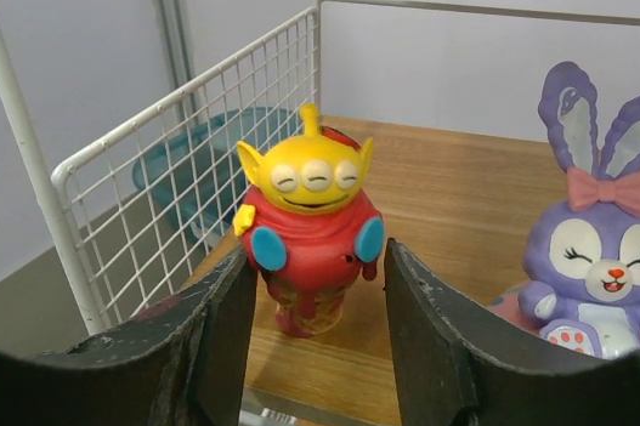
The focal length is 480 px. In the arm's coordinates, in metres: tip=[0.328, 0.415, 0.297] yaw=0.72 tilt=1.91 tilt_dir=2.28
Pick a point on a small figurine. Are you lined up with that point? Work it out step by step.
Small figurine: pixel (311, 229)
Where the gripper would land if it went straight down: (321, 252)
Gap right in the picture ≈ -0.002 m
Gap up in the picture ≈ -0.016 m (as if seen from straight overhead; perspective puts the point's pixel above the landing spot)
Picture right, in the arm's axes = (cos(yaw), sin(yaw)) = (cos(0.72), sin(0.72)) = (0.752, 0.659)
Picture up, in the arm's axes = (-sin(yaw), cos(yaw)) = (-0.659, 0.752)
Move = gap right × picture right + gap up × picture up = -0.002 × (0.752, 0.659) + (-0.016) × (-0.659, 0.752) = (0.009, -0.013) m
Goal = tip + move = (0.328, 0.415) + (0.009, -0.013) = (0.337, 0.402) m
Distance to move = √(0.009² + (-0.013)²) = 0.016 m
Lined up (within 0.02 m)? 0.016 < 0.02, so yes
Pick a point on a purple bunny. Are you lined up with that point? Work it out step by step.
Purple bunny: pixel (596, 254)
Where the gripper would land if it went straight down: (321, 252)
Gap right in the picture ≈ 0.073 m
Gap up in the picture ≈ -0.020 m
Picture right, in the arm's axes = (cos(yaw), sin(yaw)) = (cos(0.72), sin(0.72)) = (0.752, 0.659)
Picture up, in the arm's axes = (-sin(yaw), cos(yaw)) = (-0.659, 0.752)
Move = gap right × picture right + gap up × picture up = 0.073 × (0.752, 0.659) + (-0.020) × (-0.659, 0.752) = (0.068, 0.033) m
Goal = tip + move = (0.328, 0.415) + (0.068, 0.033) = (0.396, 0.448) m
Distance to move = √(0.068² + 0.033²) = 0.076 m
Lined up (within 0.02 m)? 0.076 ≥ 0.02, so no
